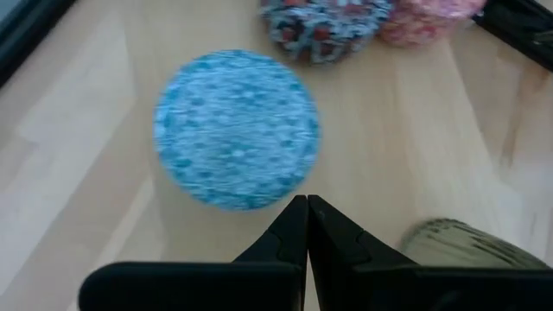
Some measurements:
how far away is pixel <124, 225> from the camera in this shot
about 251 mm
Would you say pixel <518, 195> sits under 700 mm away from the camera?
yes
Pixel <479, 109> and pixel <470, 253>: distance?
about 331 mm
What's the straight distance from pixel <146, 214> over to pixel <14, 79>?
about 170 mm
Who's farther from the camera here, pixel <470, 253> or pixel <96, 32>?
pixel <96, 32>
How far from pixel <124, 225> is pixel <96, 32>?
about 193 mm
